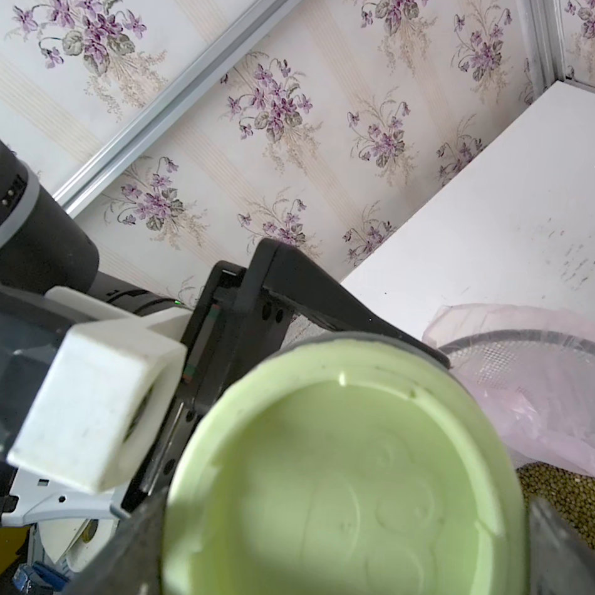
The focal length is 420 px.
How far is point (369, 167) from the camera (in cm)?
73.7
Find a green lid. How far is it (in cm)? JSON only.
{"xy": [343, 540], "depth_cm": 9.2}
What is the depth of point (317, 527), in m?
0.093
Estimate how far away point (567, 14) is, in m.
0.684
